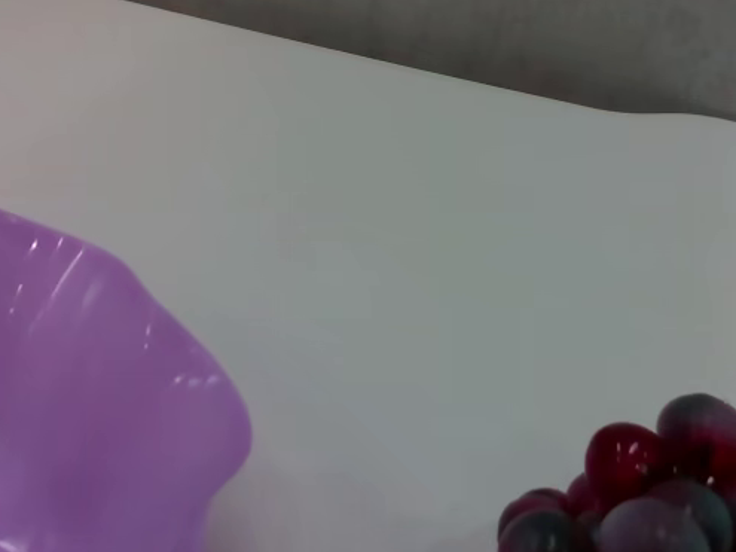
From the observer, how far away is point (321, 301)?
32.6 centimetres

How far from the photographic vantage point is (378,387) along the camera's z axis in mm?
289

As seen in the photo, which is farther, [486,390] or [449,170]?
[449,170]

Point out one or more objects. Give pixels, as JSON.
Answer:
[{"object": "grape", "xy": [641, 543]}]

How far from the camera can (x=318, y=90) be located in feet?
1.593

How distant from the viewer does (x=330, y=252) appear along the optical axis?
35.3 cm

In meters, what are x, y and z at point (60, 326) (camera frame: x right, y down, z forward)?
(-0.080, 0.013, 0.234)

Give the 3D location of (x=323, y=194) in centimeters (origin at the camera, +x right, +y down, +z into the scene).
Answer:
(-1.9, -3.6, 39.1)

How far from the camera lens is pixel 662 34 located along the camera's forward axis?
49.7 centimetres

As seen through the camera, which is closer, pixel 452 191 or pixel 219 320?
pixel 219 320

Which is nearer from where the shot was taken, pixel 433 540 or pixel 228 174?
pixel 433 540

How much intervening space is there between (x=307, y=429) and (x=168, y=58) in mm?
296

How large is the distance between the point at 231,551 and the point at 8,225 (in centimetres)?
10.4

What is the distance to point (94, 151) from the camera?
0.401 meters

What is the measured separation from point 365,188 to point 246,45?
17.3 cm

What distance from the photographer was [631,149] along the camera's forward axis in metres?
0.465

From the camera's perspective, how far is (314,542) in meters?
0.236

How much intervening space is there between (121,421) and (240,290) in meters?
0.115
